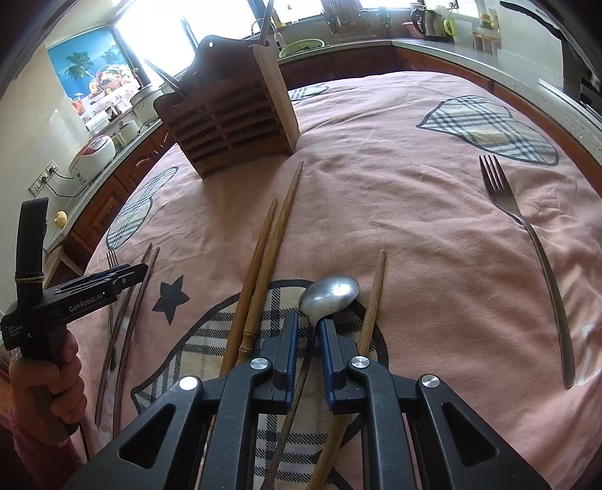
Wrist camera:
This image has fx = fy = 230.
Relative to the camera, the metal spoon @ (331, 294) sits at a depth of 11.6 cm.
Between the point at (234, 168) and the metal spoon @ (331, 294), the distance is 21.1 cm.
Comparing the point at (418, 259) and the point at (284, 333), the smaller distance from the camera belongs to the point at (284, 333).
Of the point at (266, 184) and the point at (234, 168), the one nearer the lens is the point at (266, 184).
Comparing the point at (199, 332) with the point at (250, 395), the object at greater depth is the point at (199, 332).
A straight line from the point at (266, 184) to the point at (418, 259) would be 15.1 cm long.
The distance from the camera to the point at (409, 347) is 9.8 cm.
